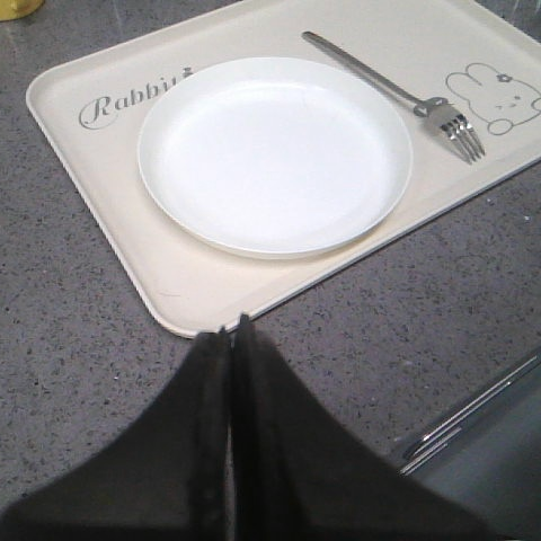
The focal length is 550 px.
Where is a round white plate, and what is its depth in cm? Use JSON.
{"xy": [273, 157], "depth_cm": 38.7}
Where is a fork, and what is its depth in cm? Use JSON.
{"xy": [438, 112], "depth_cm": 40.3}
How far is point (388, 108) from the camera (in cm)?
39.2
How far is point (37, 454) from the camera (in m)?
0.28
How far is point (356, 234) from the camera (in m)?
0.34
